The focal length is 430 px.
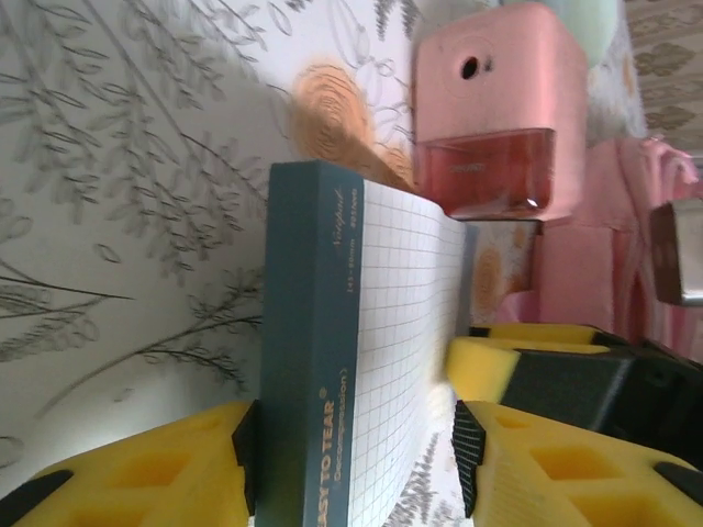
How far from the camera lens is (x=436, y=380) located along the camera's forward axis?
181 millimetres

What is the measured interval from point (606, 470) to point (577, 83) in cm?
16.1

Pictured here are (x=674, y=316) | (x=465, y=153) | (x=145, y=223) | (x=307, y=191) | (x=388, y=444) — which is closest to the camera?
(x=307, y=191)

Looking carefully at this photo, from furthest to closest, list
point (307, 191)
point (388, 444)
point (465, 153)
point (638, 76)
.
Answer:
point (638, 76), point (465, 153), point (388, 444), point (307, 191)

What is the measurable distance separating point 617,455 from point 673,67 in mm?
727

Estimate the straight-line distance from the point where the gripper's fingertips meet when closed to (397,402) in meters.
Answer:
0.04

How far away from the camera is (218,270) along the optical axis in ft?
0.39

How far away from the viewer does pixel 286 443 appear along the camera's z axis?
84mm

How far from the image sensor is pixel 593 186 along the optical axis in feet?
1.01

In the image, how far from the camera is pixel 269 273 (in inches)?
3.29

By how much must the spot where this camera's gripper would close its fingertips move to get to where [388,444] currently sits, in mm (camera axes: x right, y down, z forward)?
(8, 18, 30)

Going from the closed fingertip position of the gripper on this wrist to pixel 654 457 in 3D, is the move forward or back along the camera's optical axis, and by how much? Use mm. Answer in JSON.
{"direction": "back", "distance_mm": 29}

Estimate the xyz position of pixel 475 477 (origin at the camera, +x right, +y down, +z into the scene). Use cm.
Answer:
(2.4, 4.2, 8.4)

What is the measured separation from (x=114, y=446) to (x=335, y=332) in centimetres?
4.4

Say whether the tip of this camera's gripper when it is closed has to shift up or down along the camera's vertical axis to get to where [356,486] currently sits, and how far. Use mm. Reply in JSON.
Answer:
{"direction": "down", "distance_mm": 20}

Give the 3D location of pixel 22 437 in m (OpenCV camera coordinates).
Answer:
(-0.068, 0.035, 0.087)

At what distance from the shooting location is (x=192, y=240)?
0.366 ft

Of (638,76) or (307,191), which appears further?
(638,76)

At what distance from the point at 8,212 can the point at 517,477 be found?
0.10 m

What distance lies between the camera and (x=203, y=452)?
68 mm

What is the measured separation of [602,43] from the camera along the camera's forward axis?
9.22 inches

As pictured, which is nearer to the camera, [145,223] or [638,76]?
[145,223]

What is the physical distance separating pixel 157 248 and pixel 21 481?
5.5 centimetres

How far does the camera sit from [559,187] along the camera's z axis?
0.16m

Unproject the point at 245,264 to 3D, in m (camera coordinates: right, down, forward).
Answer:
(-0.032, 0.000, 0.124)

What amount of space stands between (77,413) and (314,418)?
0.05 m

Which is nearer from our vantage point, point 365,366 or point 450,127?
point 365,366
